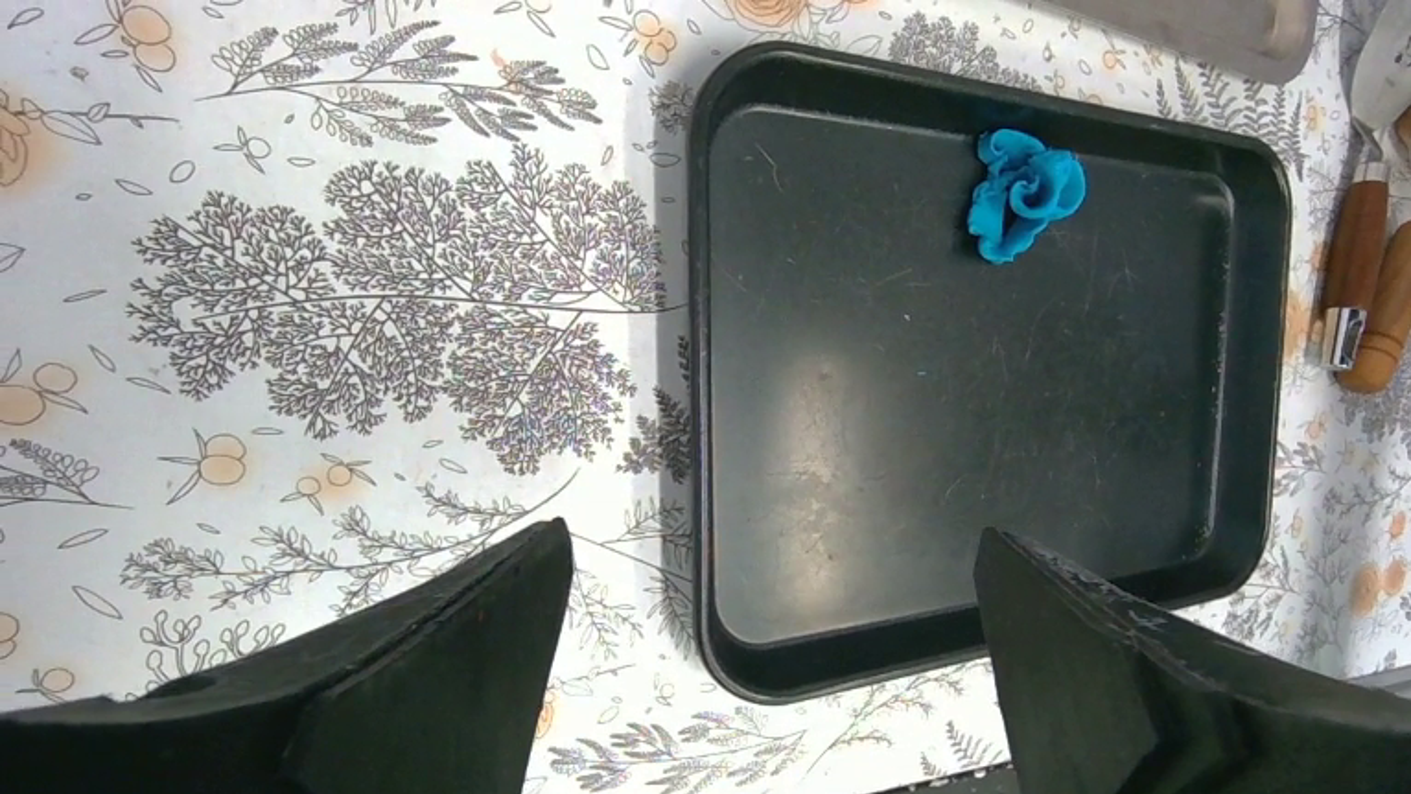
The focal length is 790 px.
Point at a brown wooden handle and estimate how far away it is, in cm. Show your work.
Location: (1364, 210)
Edge pixels: (1345, 306), (1370, 180)
Size in the image = sqrt((1370 - 1345)^2 + (306 - 180)^2) = 128 px
True size: about 7.7 cm
Depth = focal length * true size / size in the image = 790 * 7.7 / 128 = 47.5 cm
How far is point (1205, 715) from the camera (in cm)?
7.1
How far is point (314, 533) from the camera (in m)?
0.244
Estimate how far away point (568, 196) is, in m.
0.268
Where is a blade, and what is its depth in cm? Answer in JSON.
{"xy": [1402, 83], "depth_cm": 47.8}
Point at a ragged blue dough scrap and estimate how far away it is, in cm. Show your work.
Location: (1026, 194)
Edge pixels: (1019, 253), (1036, 138)
Size in the image = sqrt((1036 - 1019)^2 + (253 - 138)^2) = 116 px
True size: about 5.0 cm
Depth = focal length * true size / size in the image = 790 * 5.0 / 116 = 34.1 cm
